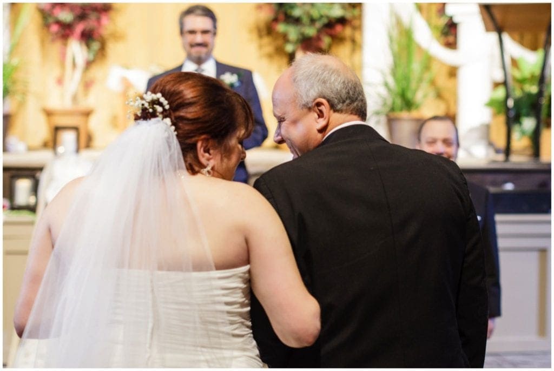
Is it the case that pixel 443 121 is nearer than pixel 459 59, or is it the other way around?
pixel 443 121

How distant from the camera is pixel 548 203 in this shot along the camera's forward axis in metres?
4.62

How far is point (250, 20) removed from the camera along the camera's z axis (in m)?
6.51

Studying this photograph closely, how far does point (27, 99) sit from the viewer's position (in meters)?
6.34

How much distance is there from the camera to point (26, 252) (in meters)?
4.33

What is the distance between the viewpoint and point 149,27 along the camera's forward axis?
6.45 meters

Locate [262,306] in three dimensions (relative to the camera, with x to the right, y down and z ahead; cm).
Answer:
(-3, 27, 168)

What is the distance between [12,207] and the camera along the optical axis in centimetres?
472

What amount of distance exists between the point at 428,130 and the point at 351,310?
1.83 m

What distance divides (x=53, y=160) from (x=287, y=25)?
273 centimetres

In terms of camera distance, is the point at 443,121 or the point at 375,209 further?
the point at 443,121

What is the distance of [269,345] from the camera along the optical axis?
1721 mm

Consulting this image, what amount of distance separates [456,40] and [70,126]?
3.36 m

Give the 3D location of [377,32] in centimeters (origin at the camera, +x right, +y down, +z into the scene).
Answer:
(83, -127, 617)

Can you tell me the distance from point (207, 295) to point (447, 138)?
6.52 feet

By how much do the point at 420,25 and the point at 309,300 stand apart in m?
4.85

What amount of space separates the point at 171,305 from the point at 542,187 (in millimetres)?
3752

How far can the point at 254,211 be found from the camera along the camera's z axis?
156 cm

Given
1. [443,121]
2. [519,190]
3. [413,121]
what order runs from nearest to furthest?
[443,121], [519,190], [413,121]

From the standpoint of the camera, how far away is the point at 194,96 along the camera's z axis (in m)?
1.62

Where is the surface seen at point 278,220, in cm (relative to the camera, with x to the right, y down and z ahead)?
(0, 8, 159)

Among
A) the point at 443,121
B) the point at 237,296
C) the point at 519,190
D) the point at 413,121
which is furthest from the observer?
the point at 413,121

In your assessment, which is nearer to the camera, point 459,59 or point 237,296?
point 237,296
